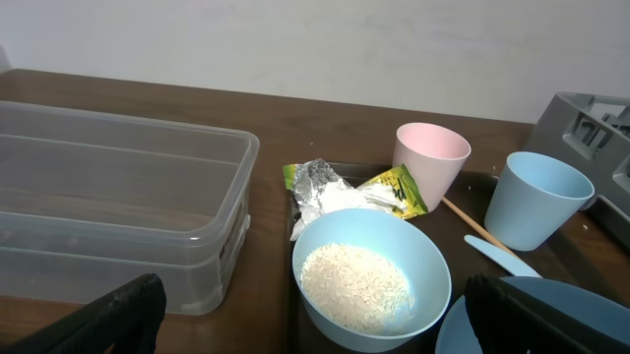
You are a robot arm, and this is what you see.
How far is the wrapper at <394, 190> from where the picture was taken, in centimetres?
Estimated at 33.6 centimetres.
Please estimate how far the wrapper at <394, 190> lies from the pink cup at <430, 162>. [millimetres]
roughly 48 millimetres
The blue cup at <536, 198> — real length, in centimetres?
Around 9.9 centimetres long.
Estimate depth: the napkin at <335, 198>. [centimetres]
Somewhere near 32.3 centimetres.
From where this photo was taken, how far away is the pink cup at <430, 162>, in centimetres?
31.1 centimetres or so.
